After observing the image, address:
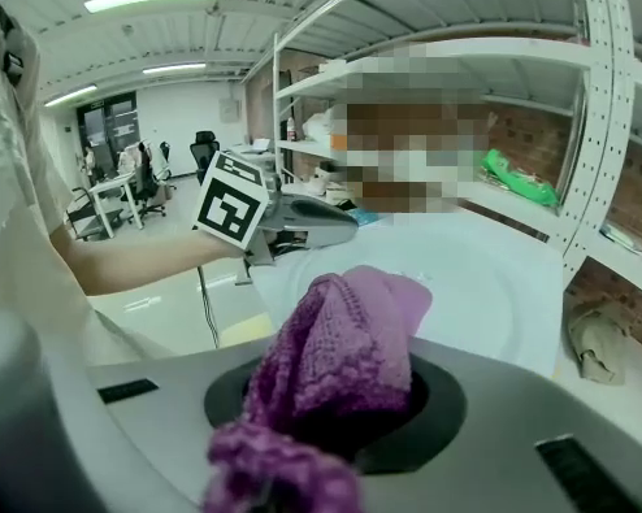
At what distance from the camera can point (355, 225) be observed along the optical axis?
26.0 cm

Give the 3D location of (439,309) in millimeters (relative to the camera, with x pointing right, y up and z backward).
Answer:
(108, -52, -161)

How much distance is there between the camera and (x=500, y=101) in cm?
55.7

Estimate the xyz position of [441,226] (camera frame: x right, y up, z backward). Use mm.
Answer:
(208, 48, -299)

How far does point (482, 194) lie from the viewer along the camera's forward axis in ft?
1.395

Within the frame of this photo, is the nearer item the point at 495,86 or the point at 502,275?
the point at 502,275

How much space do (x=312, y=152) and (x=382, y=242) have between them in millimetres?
1087

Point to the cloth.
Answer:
[341,346]

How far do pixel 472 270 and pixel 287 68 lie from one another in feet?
11.185

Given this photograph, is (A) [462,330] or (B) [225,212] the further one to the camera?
(B) [225,212]

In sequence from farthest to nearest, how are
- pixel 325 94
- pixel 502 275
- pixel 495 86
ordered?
pixel 325 94, pixel 495 86, pixel 502 275

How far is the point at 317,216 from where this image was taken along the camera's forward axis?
250 millimetres

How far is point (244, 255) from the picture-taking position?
228mm

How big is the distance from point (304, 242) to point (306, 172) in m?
2.561

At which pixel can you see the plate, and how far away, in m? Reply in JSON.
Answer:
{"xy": [497, 287], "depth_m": 0.178}

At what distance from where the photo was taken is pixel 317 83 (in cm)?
87.1

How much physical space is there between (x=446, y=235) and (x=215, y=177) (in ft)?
1.054

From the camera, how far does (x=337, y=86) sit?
98.8 cm

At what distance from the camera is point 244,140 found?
4.771 m
